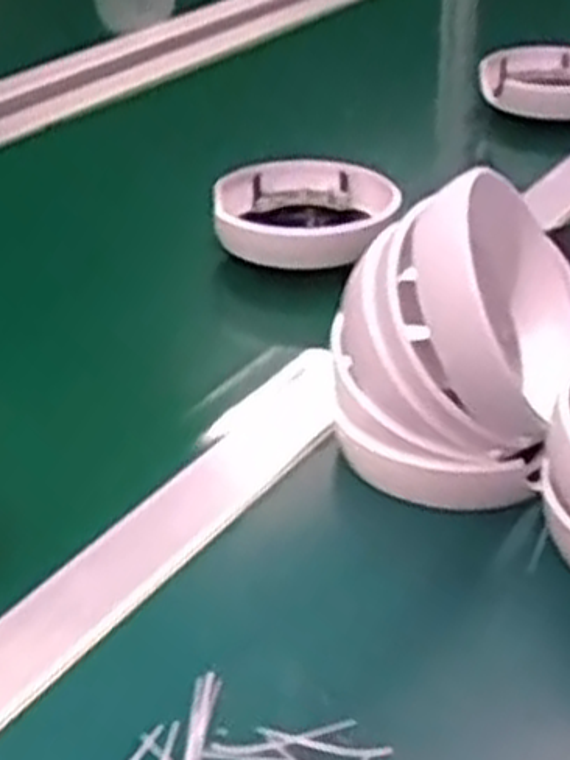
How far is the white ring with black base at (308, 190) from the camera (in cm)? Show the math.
Edge pixels: (212, 205), (401, 205)
Actual span ~ 11.6 cm
Span in pixels = 401 - 212 = 189 px
Focal length ~ 1200 px
Depth = focal length * actual span / span in pixels = 1200 * 11.6 / 189 = 73.7 cm
